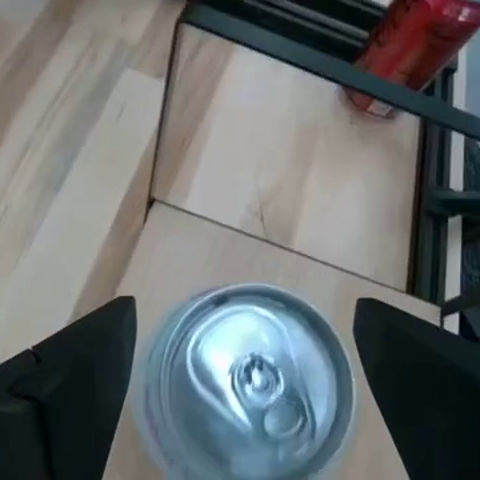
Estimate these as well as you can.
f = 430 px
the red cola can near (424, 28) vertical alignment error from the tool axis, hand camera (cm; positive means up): 9.1
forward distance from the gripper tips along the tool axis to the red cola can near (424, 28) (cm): 25.1
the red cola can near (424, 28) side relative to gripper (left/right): right
